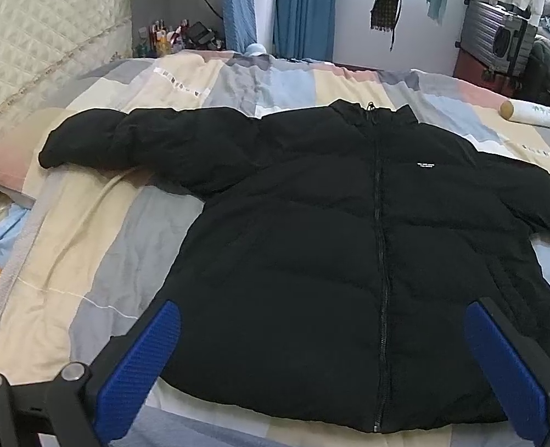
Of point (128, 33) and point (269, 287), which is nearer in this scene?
point (269, 287)

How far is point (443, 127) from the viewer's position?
758 millimetres

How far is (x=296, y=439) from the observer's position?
323 millimetres

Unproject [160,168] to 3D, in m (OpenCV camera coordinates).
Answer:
(-0.202, -0.093, 0.559)

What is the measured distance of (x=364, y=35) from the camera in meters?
2.065

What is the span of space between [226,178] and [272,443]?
413mm

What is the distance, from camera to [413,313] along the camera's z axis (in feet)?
1.196

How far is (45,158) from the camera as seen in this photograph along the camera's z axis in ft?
1.726

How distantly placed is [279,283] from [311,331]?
0.230ft

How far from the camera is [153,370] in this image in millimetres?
93

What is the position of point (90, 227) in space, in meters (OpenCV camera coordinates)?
(-0.316, 0.011, 0.514)

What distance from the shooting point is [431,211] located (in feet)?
1.664

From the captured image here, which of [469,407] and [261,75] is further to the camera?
[261,75]

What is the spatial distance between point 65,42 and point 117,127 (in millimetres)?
510

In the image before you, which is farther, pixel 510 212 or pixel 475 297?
pixel 510 212

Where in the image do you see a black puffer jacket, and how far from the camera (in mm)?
(325, 237), 453 mm

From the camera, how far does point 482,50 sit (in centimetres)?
163.4

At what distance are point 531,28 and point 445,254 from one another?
1901mm
